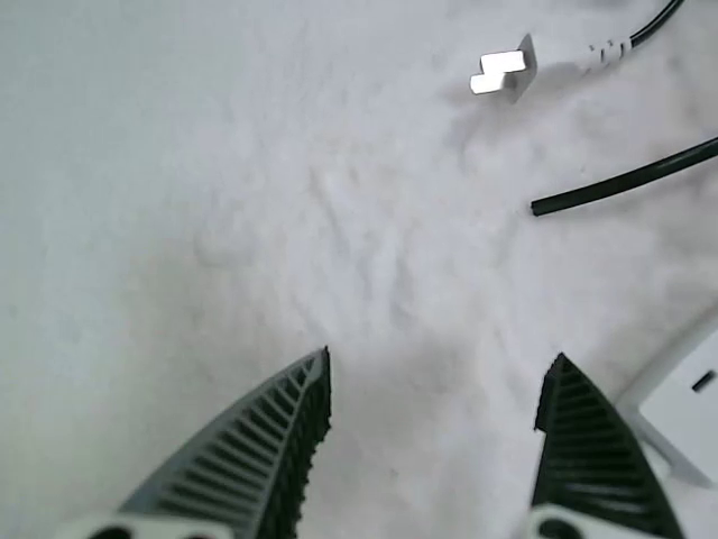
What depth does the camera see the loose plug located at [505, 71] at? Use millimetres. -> 151 mm
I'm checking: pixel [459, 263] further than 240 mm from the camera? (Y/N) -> N
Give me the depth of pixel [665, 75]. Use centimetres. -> 15.2 cm
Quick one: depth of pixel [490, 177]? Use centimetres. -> 15.9 cm
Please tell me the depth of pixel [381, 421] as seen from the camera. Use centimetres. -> 15.1 cm
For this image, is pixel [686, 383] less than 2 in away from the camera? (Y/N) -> N
